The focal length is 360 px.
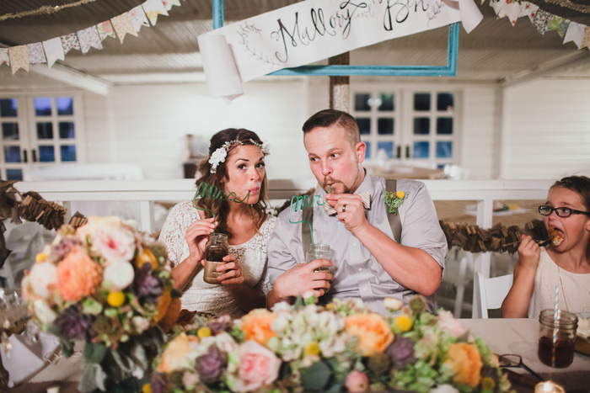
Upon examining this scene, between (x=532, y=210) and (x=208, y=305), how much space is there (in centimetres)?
220

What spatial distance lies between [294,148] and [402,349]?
713cm

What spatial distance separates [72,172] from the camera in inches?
220

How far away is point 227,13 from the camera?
3330 millimetres

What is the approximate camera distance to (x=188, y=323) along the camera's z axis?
1200mm

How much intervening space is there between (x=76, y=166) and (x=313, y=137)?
5301mm

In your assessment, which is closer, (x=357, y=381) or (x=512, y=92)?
(x=357, y=381)

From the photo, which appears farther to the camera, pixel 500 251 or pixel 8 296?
pixel 500 251

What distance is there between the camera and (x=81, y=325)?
2.41 ft

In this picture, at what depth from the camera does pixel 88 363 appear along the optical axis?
2.68ft

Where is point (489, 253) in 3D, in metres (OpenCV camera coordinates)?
(1.30, 0.38, 2.43)

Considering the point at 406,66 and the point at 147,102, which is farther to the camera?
the point at 147,102

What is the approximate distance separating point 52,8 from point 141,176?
14.6 ft

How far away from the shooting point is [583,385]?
3.39 ft

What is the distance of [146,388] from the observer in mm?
852

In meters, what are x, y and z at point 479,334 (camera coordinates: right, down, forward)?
(0.65, 0.49, 1.27)

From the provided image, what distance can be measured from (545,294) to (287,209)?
1.28 m

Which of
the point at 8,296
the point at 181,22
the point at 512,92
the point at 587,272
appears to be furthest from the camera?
the point at 512,92

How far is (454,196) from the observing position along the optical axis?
2.38 m

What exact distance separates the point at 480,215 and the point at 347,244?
117 centimetres

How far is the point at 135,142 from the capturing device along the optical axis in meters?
7.84

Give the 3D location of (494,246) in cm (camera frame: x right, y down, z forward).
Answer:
(120, 30, 218)

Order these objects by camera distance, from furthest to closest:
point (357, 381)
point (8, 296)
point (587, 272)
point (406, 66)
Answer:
point (406, 66), point (587, 272), point (8, 296), point (357, 381)
